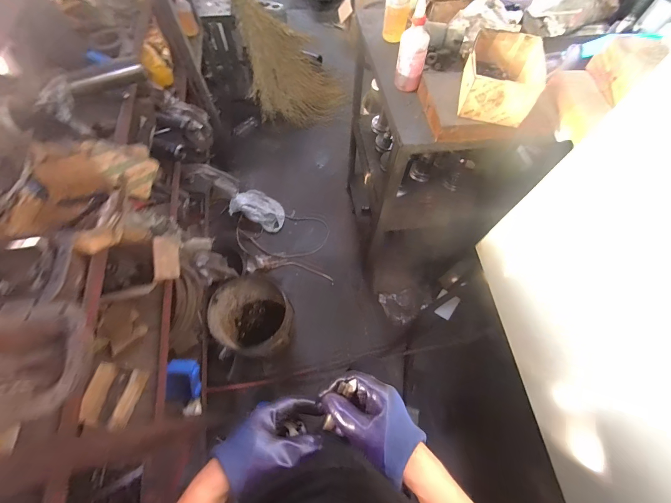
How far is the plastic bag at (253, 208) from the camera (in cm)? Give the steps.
Opposite edges: (231, 198), (283, 223)
Physical span: about 33.4 cm
Span in pixels = sqrt((283 - 231)^2 + (223 - 198)^2) = 58 px
Focal length: about 290 px
Distance from the camera = focal length * physical span / span in pixels = 290 * 33.4 / 58 = 167.0 cm
